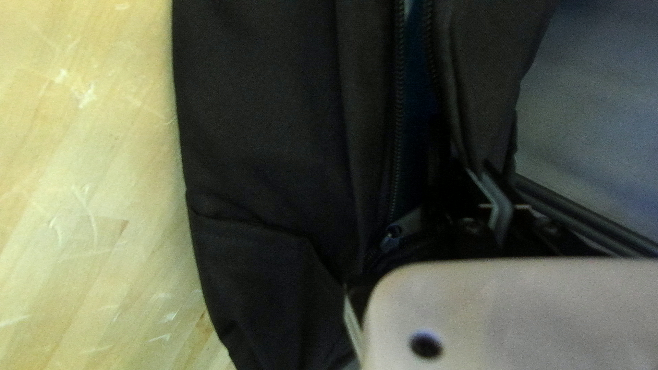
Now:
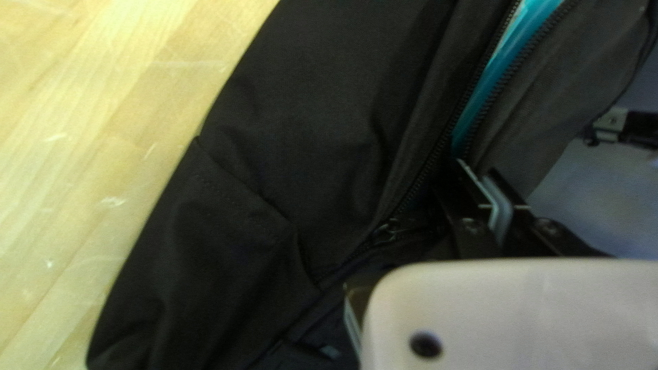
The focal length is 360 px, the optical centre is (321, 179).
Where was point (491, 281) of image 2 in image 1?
on the gripper
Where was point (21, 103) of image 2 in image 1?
out of view
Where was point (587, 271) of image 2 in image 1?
on the gripper
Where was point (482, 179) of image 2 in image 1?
on the gripper
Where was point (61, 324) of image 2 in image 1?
out of view
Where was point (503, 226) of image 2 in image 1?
on the gripper
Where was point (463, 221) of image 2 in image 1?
on the gripper
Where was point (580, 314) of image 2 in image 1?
on the gripper
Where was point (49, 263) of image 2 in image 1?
out of view
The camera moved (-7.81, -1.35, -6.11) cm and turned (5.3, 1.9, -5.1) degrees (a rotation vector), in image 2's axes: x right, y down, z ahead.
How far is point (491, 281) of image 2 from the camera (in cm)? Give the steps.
Same point in image 1: it moves with the camera, so can't triangulate
Depth ≈ 8.3 cm
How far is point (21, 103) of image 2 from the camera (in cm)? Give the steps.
Same point in image 1: out of view, so can't triangulate
Depth ≈ 14.9 cm
